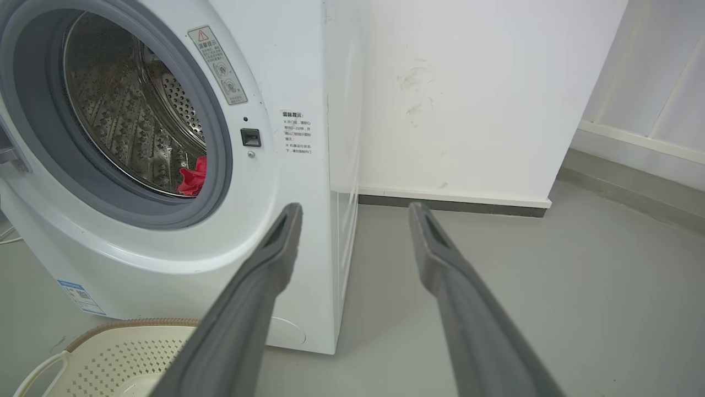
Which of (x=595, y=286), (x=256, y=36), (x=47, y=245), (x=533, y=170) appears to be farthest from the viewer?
(x=533, y=170)

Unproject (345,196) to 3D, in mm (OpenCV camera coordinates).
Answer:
(-10, 1, 501)

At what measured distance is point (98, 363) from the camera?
46.6 centimetres

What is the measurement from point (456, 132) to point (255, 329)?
916 millimetres

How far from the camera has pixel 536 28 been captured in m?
0.71

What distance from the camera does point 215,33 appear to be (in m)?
0.27

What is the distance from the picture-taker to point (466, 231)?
91.9cm

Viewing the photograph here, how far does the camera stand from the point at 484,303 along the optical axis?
7.0 cm

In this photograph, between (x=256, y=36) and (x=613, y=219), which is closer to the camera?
(x=256, y=36)

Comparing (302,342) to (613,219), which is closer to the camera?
(302,342)

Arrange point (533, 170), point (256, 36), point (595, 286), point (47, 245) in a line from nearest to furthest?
point (256, 36) < point (47, 245) < point (595, 286) < point (533, 170)

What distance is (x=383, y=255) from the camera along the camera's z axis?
0.83 meters

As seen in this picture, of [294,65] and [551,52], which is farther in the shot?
[551,52]

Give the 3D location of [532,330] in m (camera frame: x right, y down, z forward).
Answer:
(0.419, 0.312, 0.609)

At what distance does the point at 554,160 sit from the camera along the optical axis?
875 millimetres

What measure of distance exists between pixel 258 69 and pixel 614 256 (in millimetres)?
1102

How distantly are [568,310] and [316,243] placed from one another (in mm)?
684

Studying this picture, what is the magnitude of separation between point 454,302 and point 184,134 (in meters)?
0.81

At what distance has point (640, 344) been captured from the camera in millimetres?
569

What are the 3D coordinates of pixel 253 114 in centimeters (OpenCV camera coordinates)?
(-11.4, -9.4, 31.7)

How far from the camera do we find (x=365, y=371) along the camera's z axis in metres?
0.55

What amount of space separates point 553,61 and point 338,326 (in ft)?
2.93

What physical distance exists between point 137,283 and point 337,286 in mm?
381
